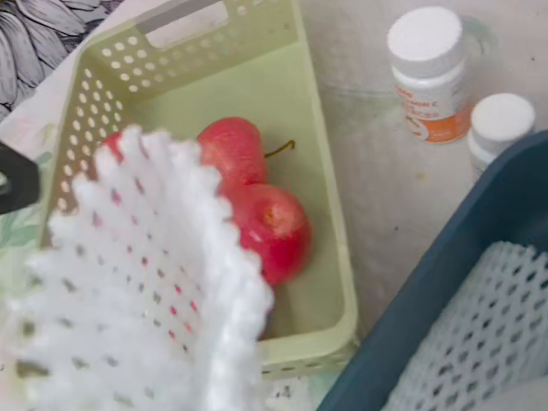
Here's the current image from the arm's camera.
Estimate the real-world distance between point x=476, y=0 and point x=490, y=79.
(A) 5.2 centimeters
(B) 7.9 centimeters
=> (B)
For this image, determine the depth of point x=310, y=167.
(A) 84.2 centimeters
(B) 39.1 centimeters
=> (B)
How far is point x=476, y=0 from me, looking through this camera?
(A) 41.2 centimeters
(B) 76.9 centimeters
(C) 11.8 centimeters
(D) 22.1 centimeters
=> (A)
